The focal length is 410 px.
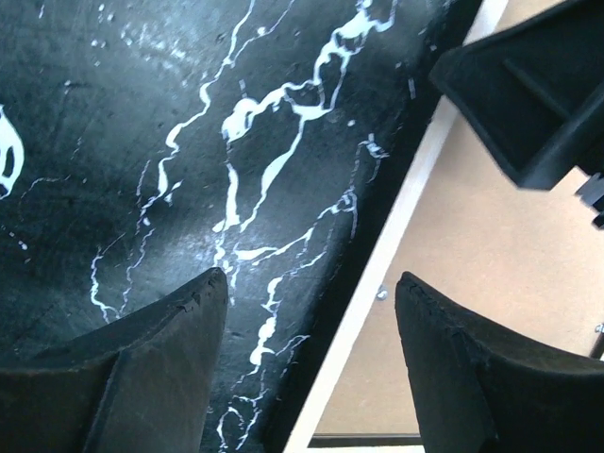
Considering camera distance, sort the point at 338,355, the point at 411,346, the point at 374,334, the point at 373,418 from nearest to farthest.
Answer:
the point at 411,346
the point at 338,355
the point at 374,334
the point at 373,418

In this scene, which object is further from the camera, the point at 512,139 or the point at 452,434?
the point at 512,139

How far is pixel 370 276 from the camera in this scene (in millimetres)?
218

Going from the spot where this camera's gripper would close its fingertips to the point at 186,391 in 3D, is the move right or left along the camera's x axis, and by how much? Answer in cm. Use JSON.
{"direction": "left", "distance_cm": 3.3}

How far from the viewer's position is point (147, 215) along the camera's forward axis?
6.98 inches

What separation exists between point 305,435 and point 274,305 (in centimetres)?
8.0

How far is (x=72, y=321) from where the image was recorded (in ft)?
0.58

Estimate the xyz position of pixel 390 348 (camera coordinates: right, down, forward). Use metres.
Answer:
(0.056, 0.077, 0.254)

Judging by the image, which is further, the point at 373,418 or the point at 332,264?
the point at 373,418

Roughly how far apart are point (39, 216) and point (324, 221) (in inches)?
5.01

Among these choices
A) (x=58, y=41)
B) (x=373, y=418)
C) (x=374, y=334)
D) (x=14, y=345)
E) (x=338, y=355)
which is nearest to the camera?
(x=58, y=41)

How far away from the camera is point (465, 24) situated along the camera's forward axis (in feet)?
0.70

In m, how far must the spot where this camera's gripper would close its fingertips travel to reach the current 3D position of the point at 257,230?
0.06

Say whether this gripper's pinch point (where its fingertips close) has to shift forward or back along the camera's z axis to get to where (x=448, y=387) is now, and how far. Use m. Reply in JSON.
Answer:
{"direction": "back", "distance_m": 0.059}

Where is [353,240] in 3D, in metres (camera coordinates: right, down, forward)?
(0.029, 0.008, 0.230)

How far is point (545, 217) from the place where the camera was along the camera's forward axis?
11.20 inches

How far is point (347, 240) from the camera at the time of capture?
228 mm

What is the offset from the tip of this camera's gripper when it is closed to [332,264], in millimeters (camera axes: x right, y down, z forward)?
(14, 2, 79)

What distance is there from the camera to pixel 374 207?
229mm

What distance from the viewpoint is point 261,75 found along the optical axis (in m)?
0.18

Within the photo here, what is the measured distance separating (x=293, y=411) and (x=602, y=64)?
217 millimetres

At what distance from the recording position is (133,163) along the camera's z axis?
169 mm

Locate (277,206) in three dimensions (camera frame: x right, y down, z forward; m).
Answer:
(-0.012, -0.010, 0.203)

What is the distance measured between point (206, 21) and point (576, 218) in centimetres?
29.5

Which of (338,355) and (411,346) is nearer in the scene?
(411,346)

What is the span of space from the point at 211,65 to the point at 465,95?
104 millimetres

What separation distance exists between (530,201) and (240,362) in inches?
8.52
